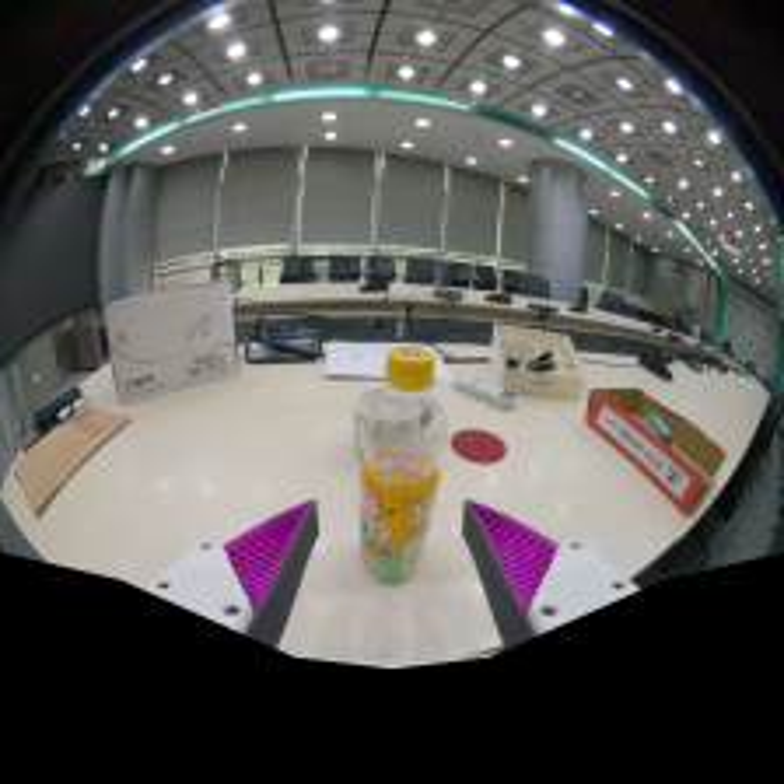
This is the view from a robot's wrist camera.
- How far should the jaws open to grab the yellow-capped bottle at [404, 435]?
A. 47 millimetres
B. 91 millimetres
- A.
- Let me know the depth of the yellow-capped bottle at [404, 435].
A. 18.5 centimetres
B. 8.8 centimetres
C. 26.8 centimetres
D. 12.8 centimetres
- A.
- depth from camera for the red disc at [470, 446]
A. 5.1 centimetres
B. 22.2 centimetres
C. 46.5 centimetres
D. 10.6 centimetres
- C.
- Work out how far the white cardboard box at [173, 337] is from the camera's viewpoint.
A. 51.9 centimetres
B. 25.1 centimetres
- A.
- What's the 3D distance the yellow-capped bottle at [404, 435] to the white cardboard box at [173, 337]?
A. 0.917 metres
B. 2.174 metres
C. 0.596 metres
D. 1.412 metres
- C.
